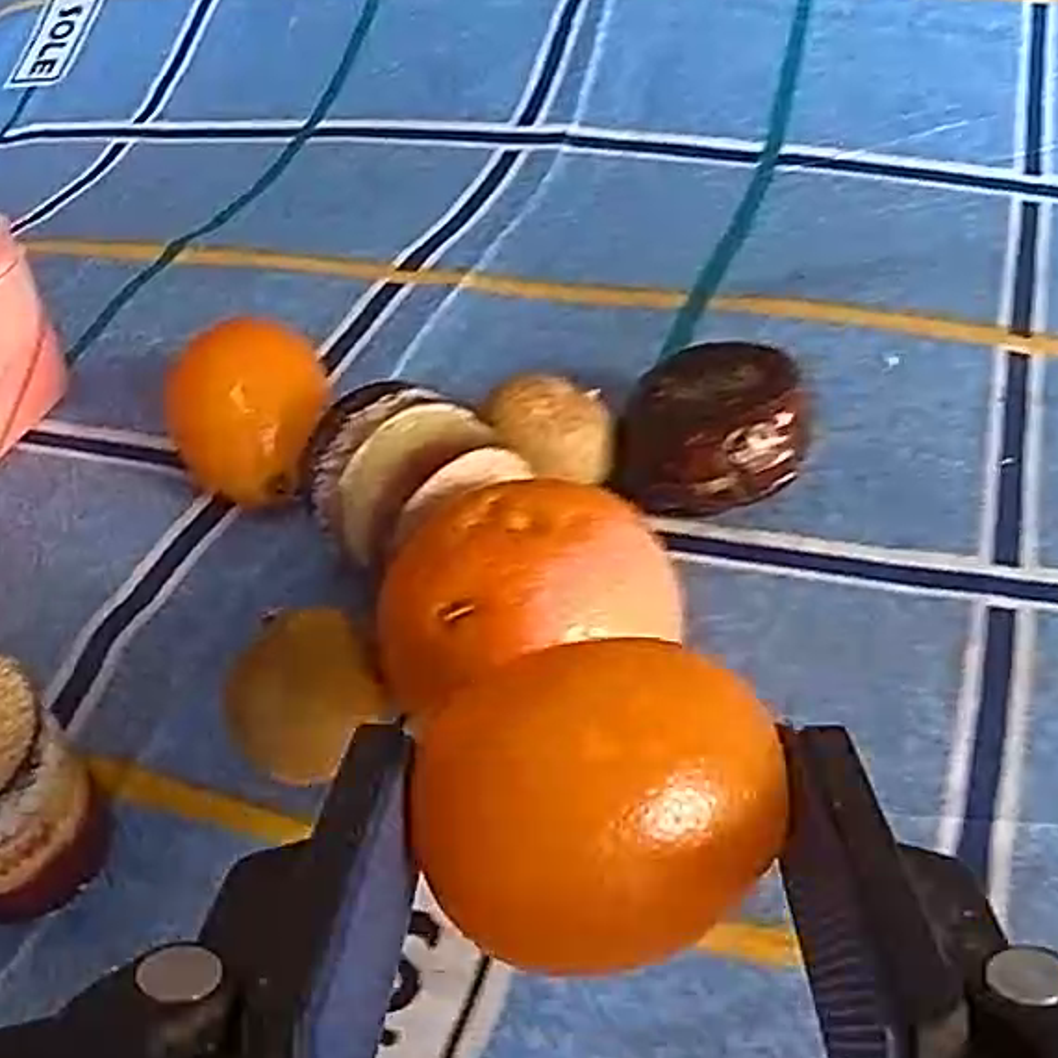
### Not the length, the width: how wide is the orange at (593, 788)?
37 mm

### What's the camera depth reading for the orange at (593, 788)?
102 mm

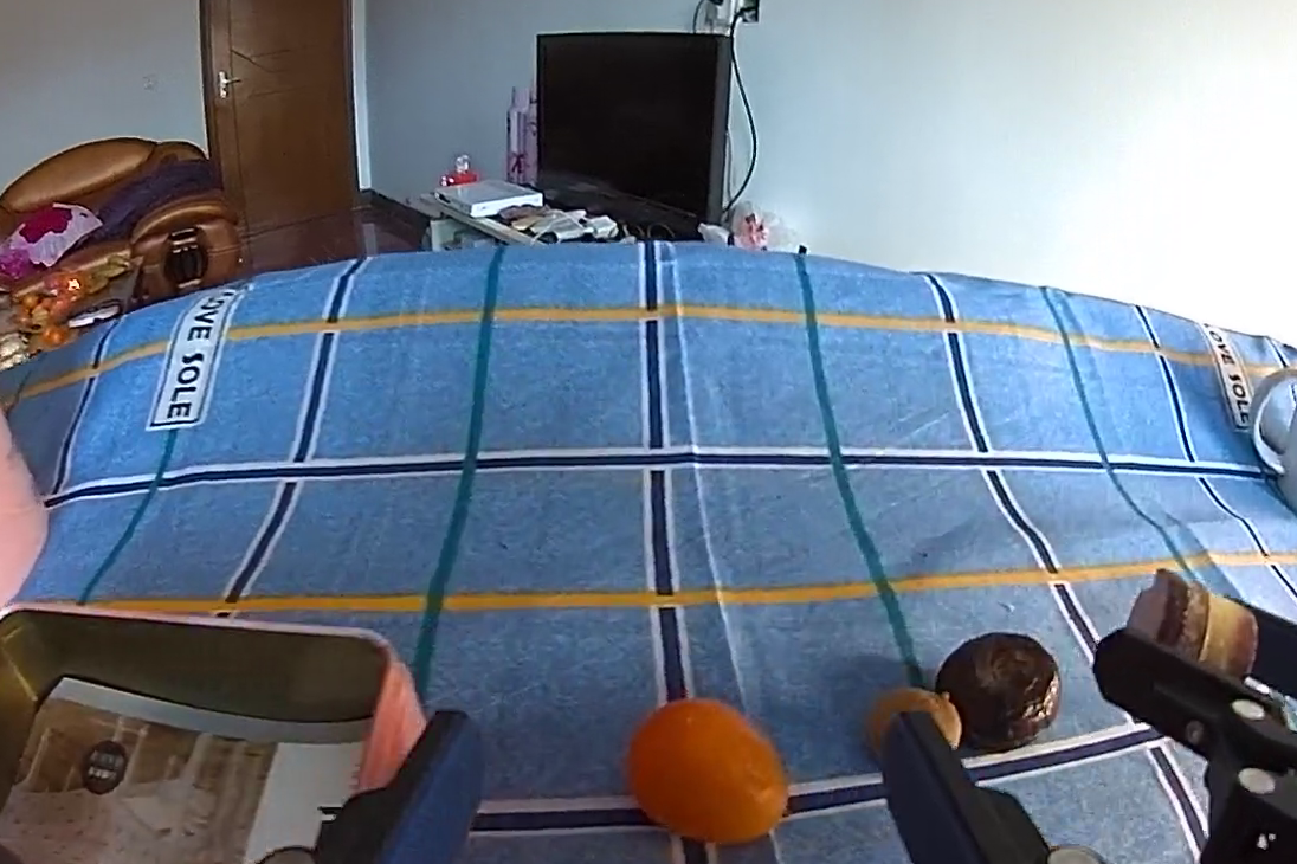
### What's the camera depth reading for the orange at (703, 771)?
162 mm

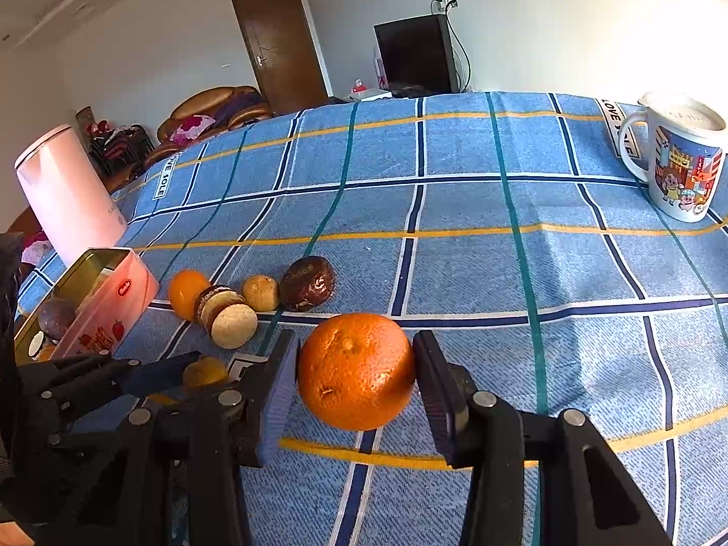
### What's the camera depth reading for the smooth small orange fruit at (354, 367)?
98 mm

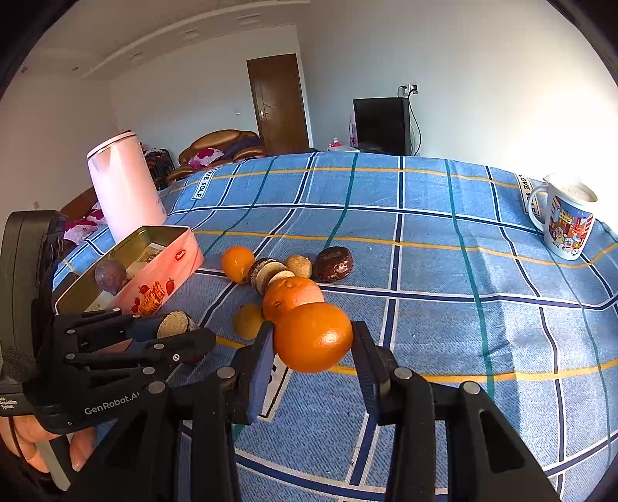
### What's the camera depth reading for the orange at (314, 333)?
102 mm

